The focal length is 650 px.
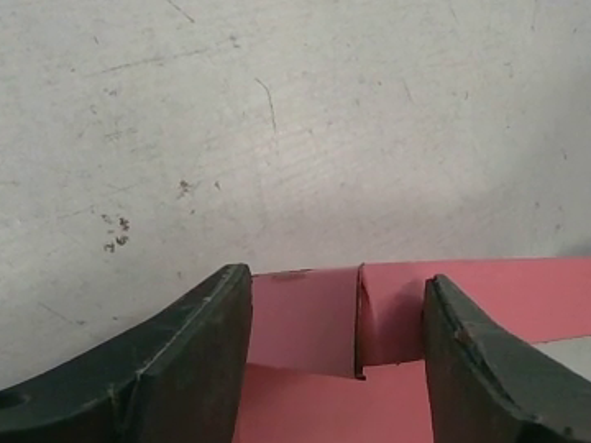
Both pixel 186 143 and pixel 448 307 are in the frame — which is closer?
pixel 448 307

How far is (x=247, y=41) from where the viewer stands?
235mm

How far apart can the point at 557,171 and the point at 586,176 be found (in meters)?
0.025

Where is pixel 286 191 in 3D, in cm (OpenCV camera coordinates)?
(-0.3, -1.1, 23.4)

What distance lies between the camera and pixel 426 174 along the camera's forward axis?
27.0 centimetres

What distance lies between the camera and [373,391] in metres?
0.239

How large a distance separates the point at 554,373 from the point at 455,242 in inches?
7.49

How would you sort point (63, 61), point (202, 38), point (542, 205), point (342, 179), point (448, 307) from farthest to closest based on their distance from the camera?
point (542, 205), point (342, 179), point (202, 38), point (63, 61), point (448, 307)

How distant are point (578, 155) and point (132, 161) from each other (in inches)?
9.20

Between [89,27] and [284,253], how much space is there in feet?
0.318

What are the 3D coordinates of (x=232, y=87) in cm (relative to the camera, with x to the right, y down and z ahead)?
(-2.2, -4.7, 22.9)

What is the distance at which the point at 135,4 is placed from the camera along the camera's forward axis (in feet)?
0.708

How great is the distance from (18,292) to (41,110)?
53 mm

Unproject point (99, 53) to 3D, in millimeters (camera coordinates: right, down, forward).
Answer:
(-61, -53, 207)

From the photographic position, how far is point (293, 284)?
16.7 cm

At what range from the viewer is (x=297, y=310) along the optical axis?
16.3 cm

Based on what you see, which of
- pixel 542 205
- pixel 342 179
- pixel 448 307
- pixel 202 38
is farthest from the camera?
pixel 542 205

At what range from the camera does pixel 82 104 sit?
203 mm

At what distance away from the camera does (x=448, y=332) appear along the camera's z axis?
0.345 ft

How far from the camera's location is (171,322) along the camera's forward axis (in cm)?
10.9

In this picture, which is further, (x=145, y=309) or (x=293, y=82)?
(x=293, y=82)

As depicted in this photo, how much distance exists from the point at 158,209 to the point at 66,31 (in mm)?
61
